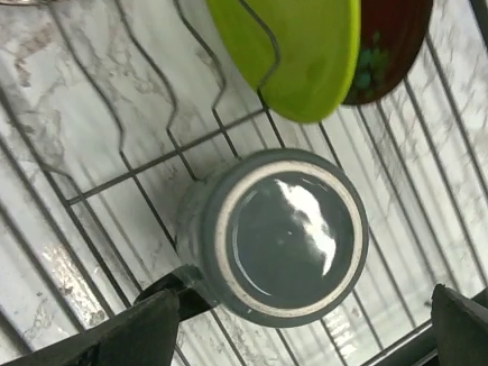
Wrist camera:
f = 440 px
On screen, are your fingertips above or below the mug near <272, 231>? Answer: below
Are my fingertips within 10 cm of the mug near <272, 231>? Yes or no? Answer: yes
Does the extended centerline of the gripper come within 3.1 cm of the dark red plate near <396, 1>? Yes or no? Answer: no
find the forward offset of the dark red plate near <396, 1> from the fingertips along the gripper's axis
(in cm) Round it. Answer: 12 cm
